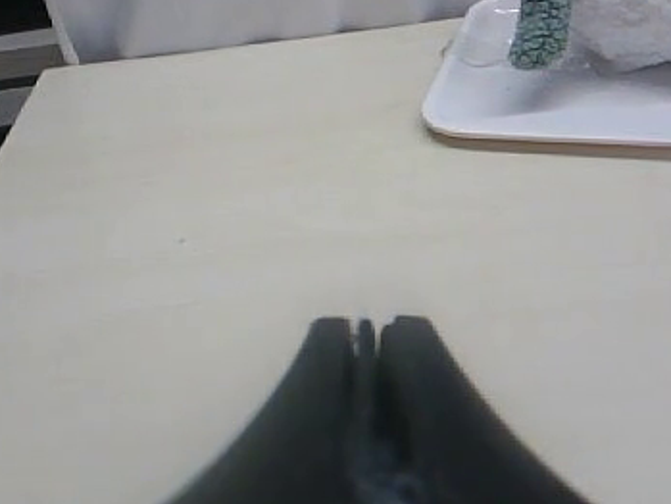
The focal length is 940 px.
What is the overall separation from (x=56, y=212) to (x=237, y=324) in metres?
0.154

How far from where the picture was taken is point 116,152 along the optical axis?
0.567 m

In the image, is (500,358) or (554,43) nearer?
(500,358)

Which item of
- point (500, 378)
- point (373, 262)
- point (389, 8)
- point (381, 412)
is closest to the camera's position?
point (381, 412)

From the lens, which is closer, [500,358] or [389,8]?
[500,358]

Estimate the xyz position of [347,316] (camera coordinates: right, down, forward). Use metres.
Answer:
(0.005, 0.028, 0.418)

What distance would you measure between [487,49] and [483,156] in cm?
13.4

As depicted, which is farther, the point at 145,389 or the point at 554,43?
the point at 554,43

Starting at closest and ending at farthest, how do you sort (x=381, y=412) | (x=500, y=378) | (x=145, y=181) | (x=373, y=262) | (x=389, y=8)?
(x=381, y=412) → (x=500, y=378) → (x=373, y=262) → (x=145, y=181) → (x=389, y=8)

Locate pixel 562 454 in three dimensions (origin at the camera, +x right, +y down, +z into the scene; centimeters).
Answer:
(8.1, 7.2, 34.1)

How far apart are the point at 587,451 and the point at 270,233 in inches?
7.87

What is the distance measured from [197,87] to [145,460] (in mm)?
316

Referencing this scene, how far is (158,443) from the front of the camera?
1.234 ft

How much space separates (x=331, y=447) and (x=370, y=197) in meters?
0.409

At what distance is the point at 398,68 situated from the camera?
23.90 inches

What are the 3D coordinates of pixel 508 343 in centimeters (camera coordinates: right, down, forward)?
(7.1, 3.7, 39.0)

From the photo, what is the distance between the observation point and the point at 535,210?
0.461 meters

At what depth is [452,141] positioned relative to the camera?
526 mm

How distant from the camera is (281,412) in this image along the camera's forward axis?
9.2cm

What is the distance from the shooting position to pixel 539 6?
1.651 ft

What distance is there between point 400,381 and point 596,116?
0.457 m

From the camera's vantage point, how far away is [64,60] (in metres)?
0.715

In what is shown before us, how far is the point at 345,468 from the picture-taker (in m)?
0.082
